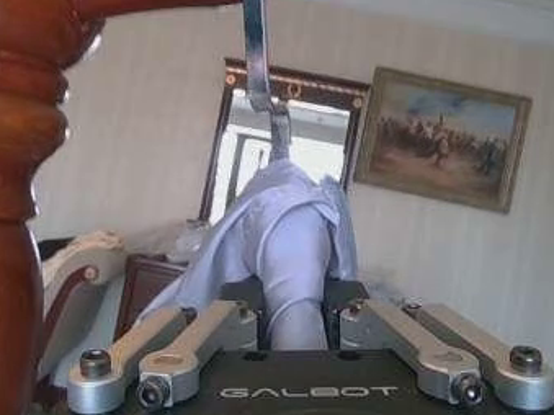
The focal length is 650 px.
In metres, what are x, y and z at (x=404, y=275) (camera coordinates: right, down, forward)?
(0.649, 0.340, 3.359)

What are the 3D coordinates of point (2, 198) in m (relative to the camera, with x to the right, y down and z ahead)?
(-0.113, -0.004, 0.261)

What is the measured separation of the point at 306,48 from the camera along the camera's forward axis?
330.8cm

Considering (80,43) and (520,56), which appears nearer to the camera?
(80,43)

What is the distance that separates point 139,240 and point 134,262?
0.206m

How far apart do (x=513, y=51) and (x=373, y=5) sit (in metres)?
0.771

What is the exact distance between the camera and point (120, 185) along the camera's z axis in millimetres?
3305

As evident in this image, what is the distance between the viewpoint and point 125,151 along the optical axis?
3.300 meters

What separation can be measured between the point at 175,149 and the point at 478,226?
160.4 cm

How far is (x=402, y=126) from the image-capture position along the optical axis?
130.64 inches

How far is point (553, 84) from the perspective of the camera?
10.973 feet

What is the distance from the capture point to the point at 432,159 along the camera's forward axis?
3.330 metres

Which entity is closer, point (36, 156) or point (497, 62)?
point (36, 156)

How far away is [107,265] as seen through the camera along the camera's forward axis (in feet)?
8.643

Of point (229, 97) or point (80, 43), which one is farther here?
point (229, 97)

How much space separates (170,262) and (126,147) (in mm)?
754

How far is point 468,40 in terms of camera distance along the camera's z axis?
3327 mm

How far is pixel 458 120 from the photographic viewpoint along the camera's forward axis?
3326 mm

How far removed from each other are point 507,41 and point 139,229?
2.146m

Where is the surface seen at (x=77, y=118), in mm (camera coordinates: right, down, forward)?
(-1036, -464, 3282)

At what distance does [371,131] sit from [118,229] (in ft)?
4.583
